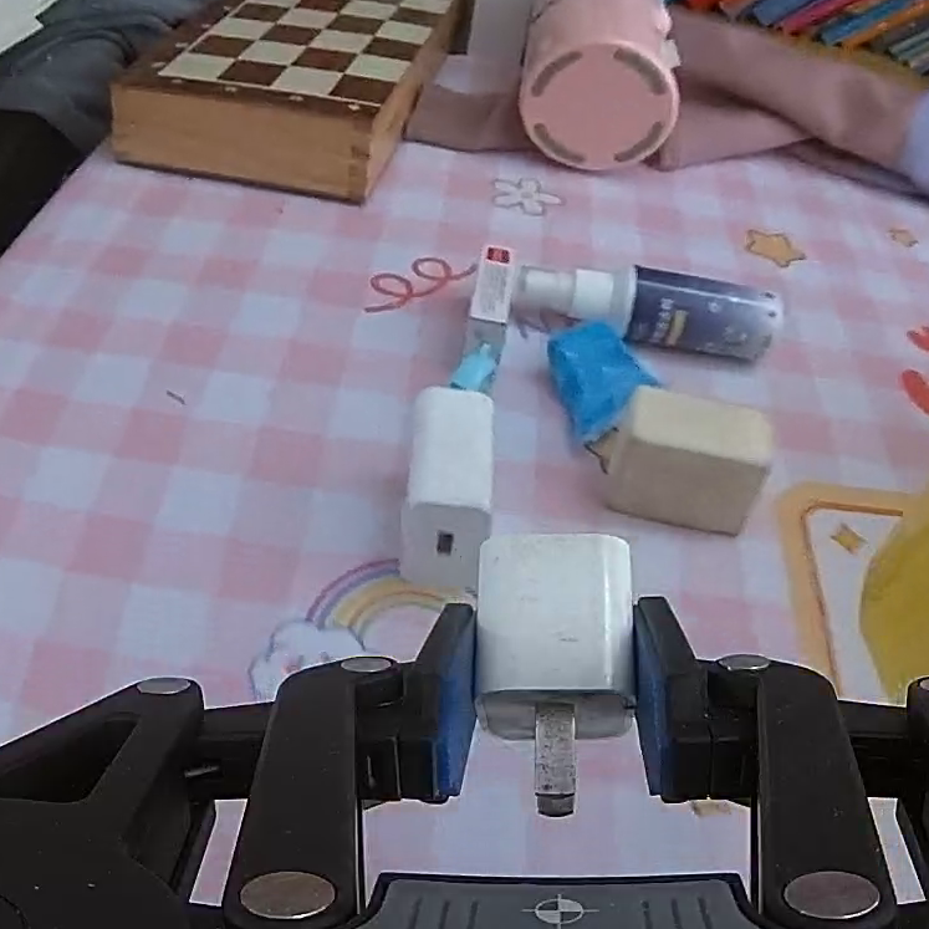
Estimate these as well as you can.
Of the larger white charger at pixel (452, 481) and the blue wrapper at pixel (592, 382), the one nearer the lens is the larger white charger.
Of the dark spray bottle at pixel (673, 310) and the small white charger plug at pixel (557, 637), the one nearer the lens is the small white charger plug.
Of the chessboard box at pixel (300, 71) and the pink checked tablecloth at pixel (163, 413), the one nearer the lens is the pink checked tablecloth.
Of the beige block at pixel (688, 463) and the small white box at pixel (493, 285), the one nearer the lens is the beige block.
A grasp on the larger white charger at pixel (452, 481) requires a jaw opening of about 2.6 cm.
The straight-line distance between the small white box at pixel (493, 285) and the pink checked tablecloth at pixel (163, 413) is 14.4 cm.
